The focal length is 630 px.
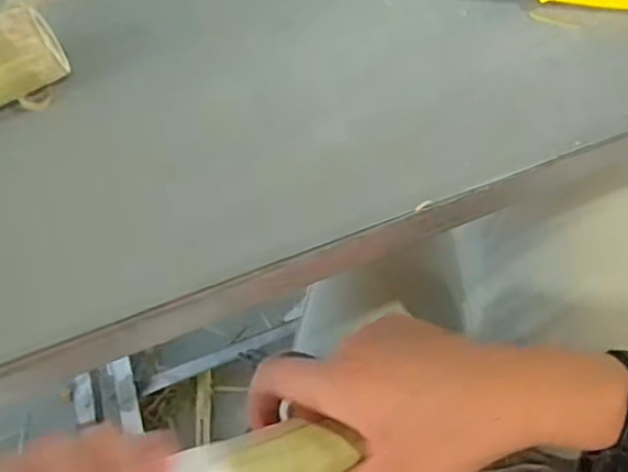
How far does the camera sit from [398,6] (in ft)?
1.17

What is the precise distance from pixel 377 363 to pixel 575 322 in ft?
0.59

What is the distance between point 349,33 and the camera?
34.8 cm

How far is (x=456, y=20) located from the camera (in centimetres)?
34.4

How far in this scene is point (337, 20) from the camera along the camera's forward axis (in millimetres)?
358

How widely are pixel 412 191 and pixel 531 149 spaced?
6.4 cm

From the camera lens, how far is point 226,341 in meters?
1.15

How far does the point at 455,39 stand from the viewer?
1.103 feet

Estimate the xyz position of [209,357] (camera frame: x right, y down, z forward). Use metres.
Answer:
(-0.158, 0.200, 1.147)

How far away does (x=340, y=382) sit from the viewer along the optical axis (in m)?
0.31

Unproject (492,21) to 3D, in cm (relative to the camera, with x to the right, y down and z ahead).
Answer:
(10.3, -12.3, 34.0)

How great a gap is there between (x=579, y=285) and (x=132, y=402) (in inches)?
33.90

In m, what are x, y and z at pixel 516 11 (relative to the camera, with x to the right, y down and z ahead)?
(0.118, -0.130, 0.341)

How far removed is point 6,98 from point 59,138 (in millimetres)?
30

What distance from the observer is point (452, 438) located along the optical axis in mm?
298

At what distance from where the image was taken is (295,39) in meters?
0.36
